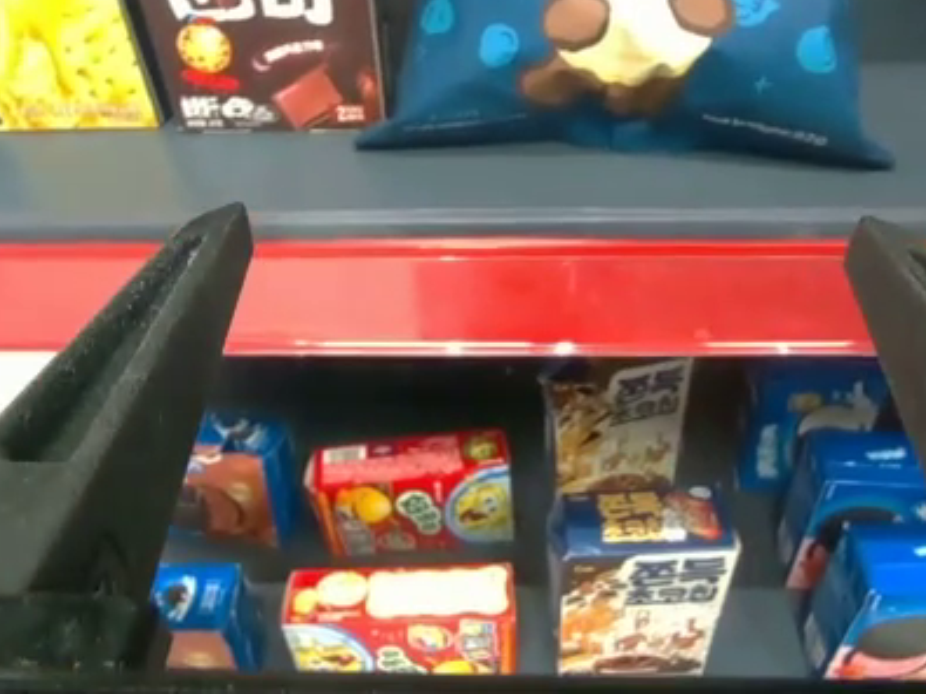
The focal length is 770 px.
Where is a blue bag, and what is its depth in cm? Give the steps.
Position in the image: (631, 10)
Opposite edges: (418, 8), (845, 8)
Size in the image = 845 − 418 = 427 px
Actual size ≈ 15.4 cm
Distance = focal length × actual size ÷ size in the image = 770 × 15.4 ÷ 427 = 27.8 cm
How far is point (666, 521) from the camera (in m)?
0.477
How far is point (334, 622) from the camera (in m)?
0.510
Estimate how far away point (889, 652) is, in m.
0.516
